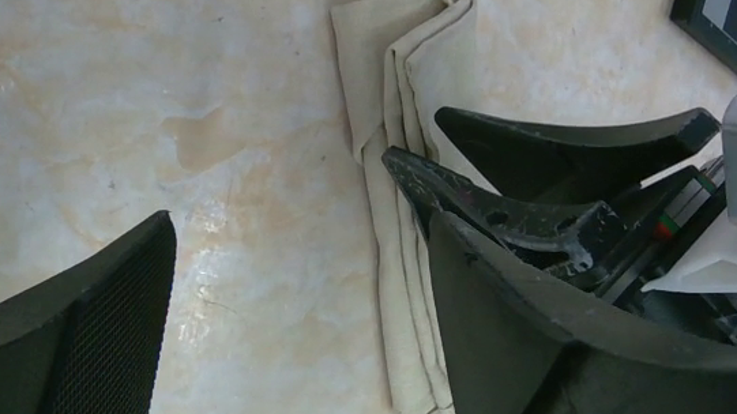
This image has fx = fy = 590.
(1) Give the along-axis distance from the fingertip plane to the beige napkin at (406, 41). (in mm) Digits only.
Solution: 153
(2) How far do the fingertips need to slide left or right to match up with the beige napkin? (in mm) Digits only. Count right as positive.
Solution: +52
